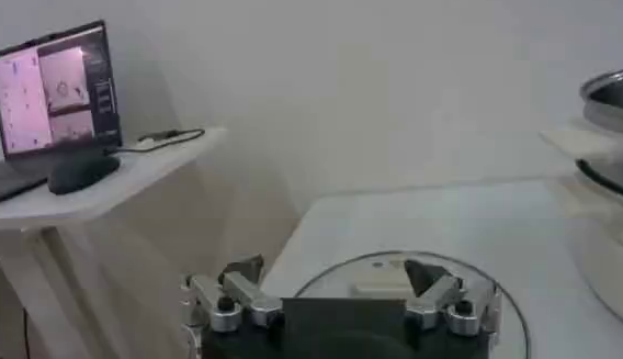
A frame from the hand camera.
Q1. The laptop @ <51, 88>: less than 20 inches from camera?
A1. No.

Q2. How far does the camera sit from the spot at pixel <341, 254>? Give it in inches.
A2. Around 23.3 inches.

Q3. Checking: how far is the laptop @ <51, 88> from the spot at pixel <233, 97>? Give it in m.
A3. Close to 0.397 metres.

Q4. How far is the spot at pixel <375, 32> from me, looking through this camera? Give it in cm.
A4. I'd say 66.0 centimetres.

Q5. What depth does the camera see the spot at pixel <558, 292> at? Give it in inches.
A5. 16.2 inches.

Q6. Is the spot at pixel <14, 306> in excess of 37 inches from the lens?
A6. Yes.

